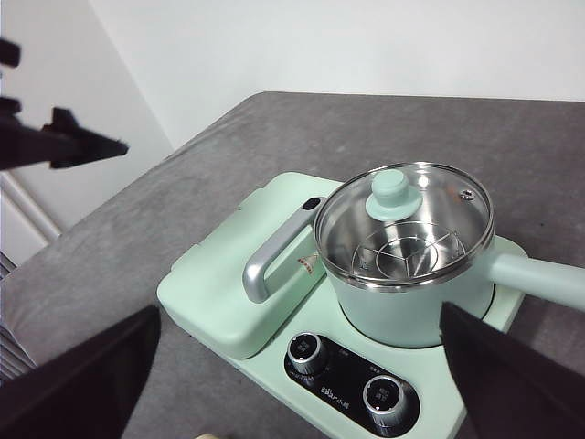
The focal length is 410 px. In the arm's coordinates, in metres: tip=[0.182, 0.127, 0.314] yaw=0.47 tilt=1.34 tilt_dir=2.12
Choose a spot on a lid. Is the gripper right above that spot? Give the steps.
Lid: pixel (399, 215)
Where the gripper would land: below the image
Error right in the image: about 0.047 m
Error up in the image: about 0.201 m
Image right, in the arm's axes = (cos(yaw), sin(yaw)) = (cos(0.47), sin(0.47)) = (0.892, 0.453)
Image up, in the arm's axes = (-sin(yaw), cos(yaw)) = (-0.453, 0.892)
Move = error right * image right + error up * image up = 0.047 * (0.892, 0.453) + 0.201 * (-0.453, 0.892) = (-0.049, 0.201) m
Target = tip + move = (0.182, 0.127) + (-0.049, 0.201) = (0.133, 0.328) m
Distance to move = sqrt((-0.049)^2 + 0.201^2) = 0.207 m
Lined up (within 0.02 m)? 0.207 >= 0.02, so no
